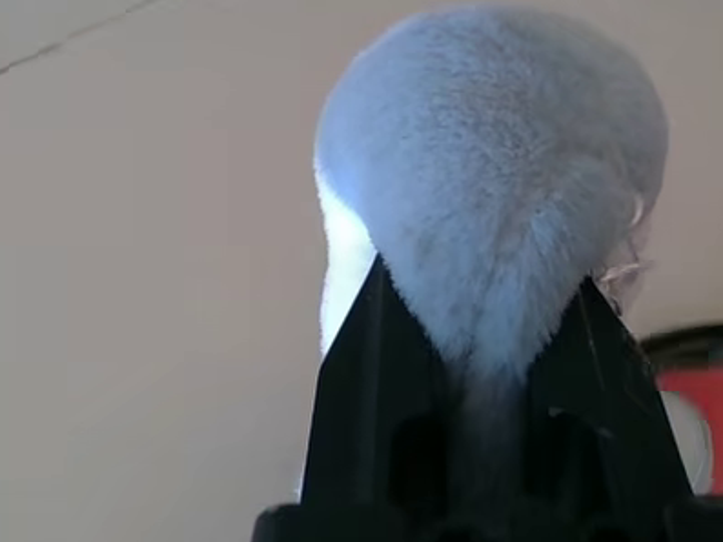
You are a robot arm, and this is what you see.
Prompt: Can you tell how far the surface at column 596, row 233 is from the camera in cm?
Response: It's roughly 9.9 cm from the lens.

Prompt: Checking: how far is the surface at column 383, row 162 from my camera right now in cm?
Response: The surface at column 383, row 162 sits about 10.2 cm away.

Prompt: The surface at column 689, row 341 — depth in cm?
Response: Maybe 21.0 cm.

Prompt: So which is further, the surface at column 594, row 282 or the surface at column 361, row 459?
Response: The surface at column 594, row 282.

